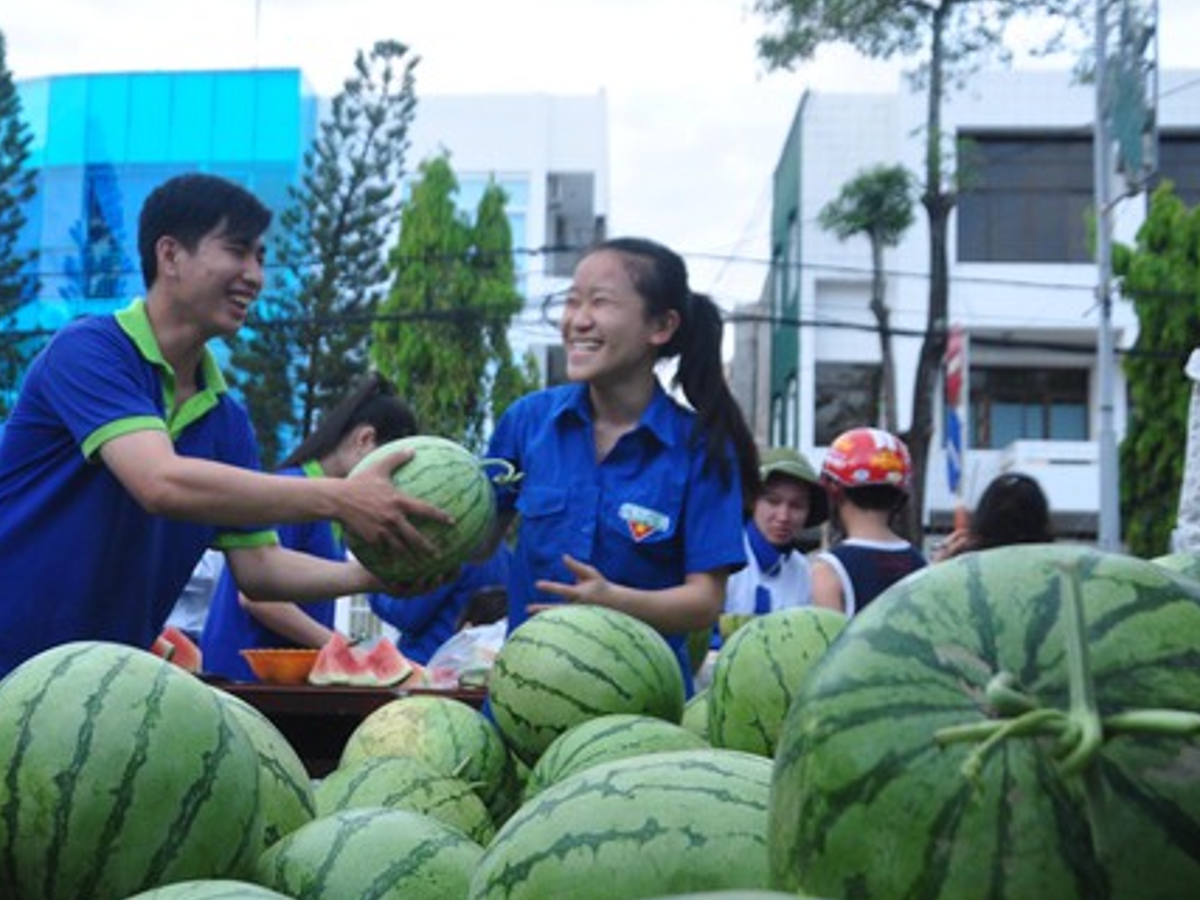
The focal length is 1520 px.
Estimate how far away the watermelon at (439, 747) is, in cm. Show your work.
Edges: (349, 738), (520, 798)
Actual size ≈ 35.6 cm
Size in pixels = √((520 - 349)² + (798 - 738)²) = 181 px
Distance = focal length × actual size / size in pixels = 1520 × 35.6 / 181 = 299.0 cm
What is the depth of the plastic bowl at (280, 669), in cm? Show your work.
Edges: (242, 655), (318, 654)
Actual size ≈ 26.2 cm
Size in pixels = √((318 - 242)² + (655 - 654)²) = 76 px
Distance = focal length × actual size / size in pixels = 1520 × 26.2 / 76 = 524.0 cm
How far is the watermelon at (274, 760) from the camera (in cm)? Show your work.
Edges: (216, 689), (266, 850)
Actual size ≈ 21.9 cm
Size in pixels = √((266 - 216)² + (850 - 689)²) = 169 px
Distance = focal length × actual size / size in pixels = 1520 × 21.9 / 169 = 197.0 cm
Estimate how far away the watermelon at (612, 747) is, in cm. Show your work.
Edges: (524, 791), (704, 738)
Actual size ≈ 27.8 cm
Size in pixels = √((704 - 524)² + (791 - 738)²) = 188 px
Distance = focal length × actual size / size in pixels = 1520 × 27.8 / 188 = 224.8 cm
